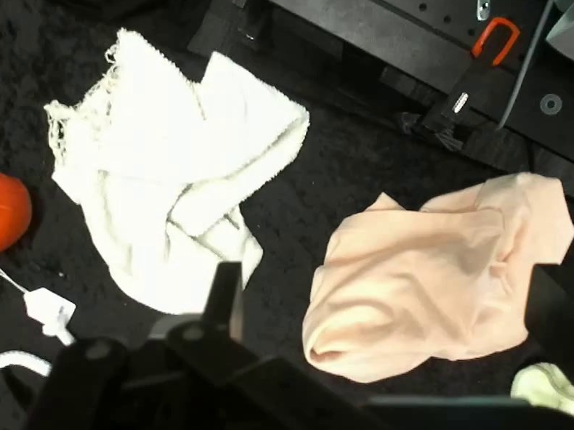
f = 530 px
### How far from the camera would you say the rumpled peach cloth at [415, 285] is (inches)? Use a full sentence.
From where the picture was taken, the rumpled peach cloth at [415, 285] is about 18.2 in away.

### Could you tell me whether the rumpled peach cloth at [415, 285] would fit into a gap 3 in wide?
no

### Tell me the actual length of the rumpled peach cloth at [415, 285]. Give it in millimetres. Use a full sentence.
Lengthwise, the rumpled peach cloth at [415, 285] comes in at around 253 mm.

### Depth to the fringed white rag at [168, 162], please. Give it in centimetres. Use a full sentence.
Relative to the camera, the fringed white rag at [168, 162] sits at a depth of 50.0 cm.

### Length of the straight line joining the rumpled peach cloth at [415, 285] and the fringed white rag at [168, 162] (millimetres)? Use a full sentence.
Measured point to point, the rumpled peach cloth at [415, 285] and the fringed white rag at [168, 162] are 251 mm apart.

